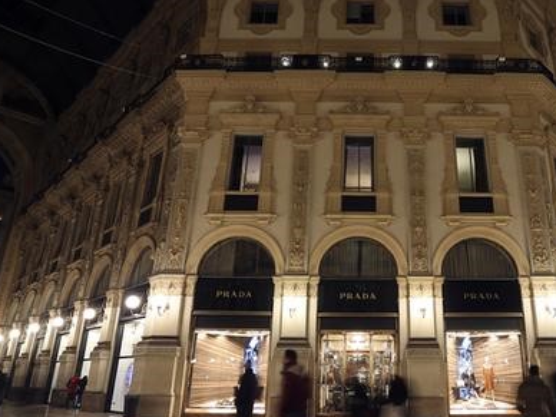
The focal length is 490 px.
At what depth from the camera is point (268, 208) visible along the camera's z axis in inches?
663

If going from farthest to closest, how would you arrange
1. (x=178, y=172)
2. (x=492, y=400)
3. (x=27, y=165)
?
(x=27, y=165) > (x=178, y=172) > (x=492, y=400)

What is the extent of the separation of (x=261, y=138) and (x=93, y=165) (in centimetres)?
1147

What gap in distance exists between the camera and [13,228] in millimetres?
36668

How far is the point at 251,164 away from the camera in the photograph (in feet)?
59.5

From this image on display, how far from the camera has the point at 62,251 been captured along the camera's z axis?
27.6m

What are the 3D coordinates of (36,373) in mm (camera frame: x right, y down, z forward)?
(-10950, 7630, 25311)

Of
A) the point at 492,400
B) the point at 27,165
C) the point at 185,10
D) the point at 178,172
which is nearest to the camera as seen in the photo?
the point at 492,400

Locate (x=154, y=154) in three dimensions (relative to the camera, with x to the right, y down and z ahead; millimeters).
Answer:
(-4908, -2259, 21074)

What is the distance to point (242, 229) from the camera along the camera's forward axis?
1687 centimetres

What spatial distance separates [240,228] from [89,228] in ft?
36.5

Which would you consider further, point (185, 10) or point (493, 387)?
point (185, 10)

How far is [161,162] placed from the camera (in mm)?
20406

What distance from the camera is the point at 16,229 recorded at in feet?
120

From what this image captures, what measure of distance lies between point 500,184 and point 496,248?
91.3 inches

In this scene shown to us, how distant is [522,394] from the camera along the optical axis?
6191 millimetres

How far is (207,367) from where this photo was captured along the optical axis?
16317mm

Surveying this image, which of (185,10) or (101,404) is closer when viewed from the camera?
(101,404)

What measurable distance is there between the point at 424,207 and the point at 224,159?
23.9 ft

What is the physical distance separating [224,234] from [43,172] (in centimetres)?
2422

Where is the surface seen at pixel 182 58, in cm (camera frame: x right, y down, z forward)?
(-340, -558, 1870)

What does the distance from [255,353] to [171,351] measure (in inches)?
100
